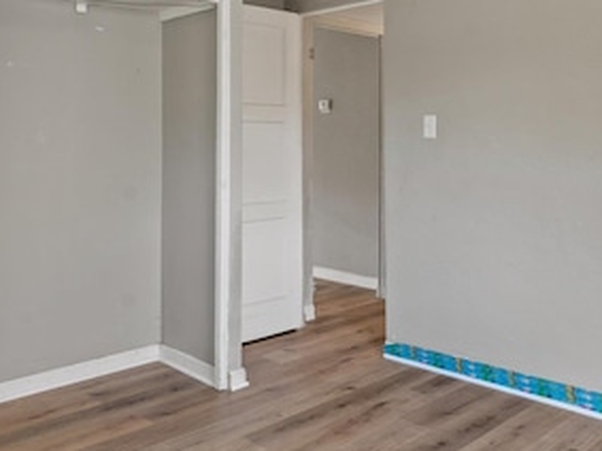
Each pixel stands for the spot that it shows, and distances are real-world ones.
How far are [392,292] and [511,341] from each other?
0.81 m

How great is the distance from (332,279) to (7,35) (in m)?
3.72

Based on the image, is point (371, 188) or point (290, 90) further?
point (371, 188)

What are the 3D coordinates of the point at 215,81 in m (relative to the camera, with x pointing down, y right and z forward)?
(-0.79, -0.45, 3.36)

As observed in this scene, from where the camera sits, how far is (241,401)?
11.0ft

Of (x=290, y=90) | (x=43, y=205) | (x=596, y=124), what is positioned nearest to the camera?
(x=596, y=124)

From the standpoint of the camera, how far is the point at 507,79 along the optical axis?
320 cm

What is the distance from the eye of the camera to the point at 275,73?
4129mm

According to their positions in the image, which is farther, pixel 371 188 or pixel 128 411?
pixel 371 188

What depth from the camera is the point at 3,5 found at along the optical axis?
10.4ft

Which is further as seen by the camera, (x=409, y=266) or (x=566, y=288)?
(x=409, y=266)

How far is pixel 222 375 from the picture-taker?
3476mm

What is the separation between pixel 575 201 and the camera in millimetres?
3002

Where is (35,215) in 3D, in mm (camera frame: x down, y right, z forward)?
(-71, -1386, 3433)

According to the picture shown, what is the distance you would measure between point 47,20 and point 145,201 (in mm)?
1149

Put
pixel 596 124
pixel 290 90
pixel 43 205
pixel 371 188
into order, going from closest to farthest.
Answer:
pixel 596 124 → pixel 43 205 → pixel 290 90 → pixel 371 188

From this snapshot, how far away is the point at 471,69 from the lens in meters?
3.34

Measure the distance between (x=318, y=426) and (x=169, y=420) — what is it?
2.32 feet

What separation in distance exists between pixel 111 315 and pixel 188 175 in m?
0.91

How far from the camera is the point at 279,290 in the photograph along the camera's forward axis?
4.34 metres

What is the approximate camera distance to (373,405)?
326cm

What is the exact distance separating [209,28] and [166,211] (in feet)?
3.73

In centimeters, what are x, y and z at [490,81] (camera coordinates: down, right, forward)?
(-79, 104, 327)
